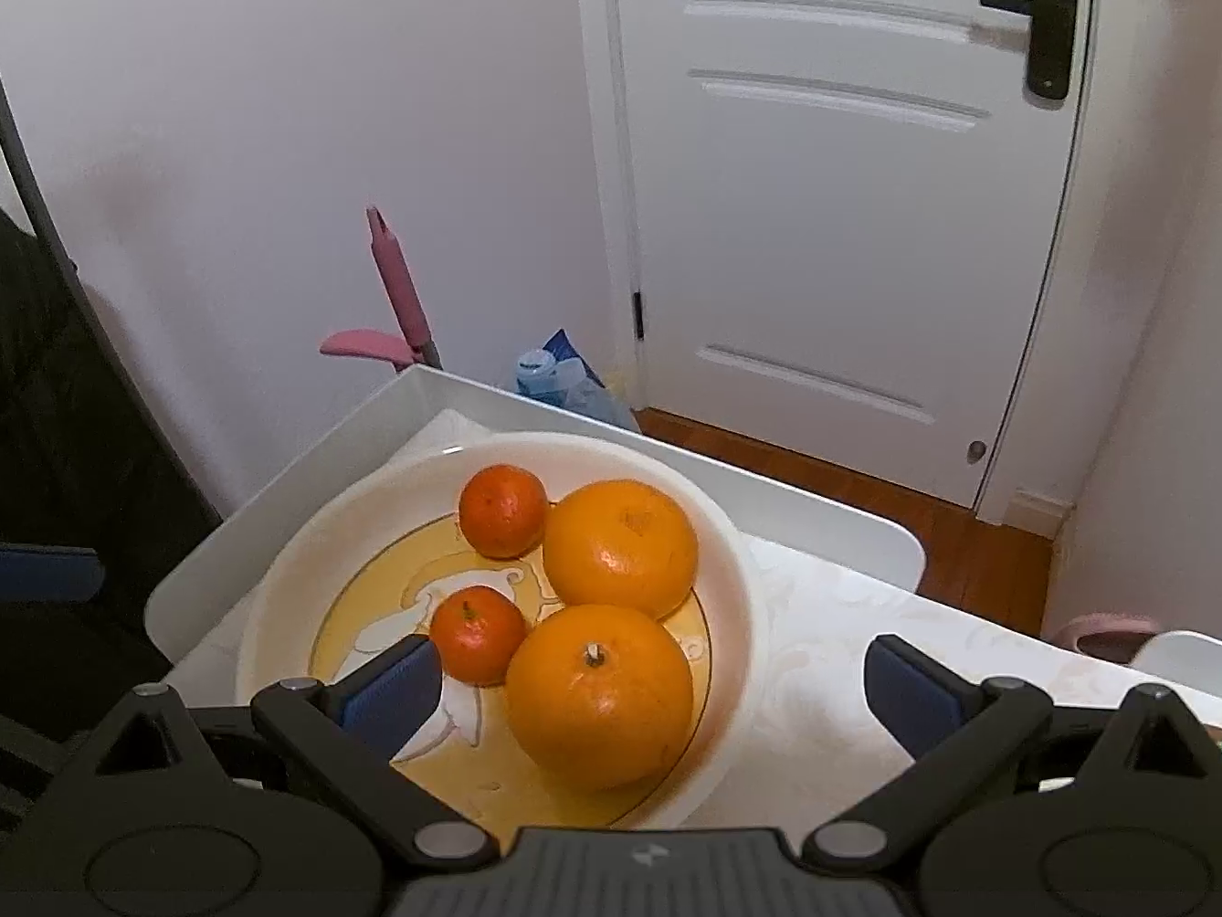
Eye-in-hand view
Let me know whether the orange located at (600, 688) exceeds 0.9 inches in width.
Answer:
Yes.
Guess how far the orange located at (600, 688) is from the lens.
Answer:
About 19.2 centimeters.
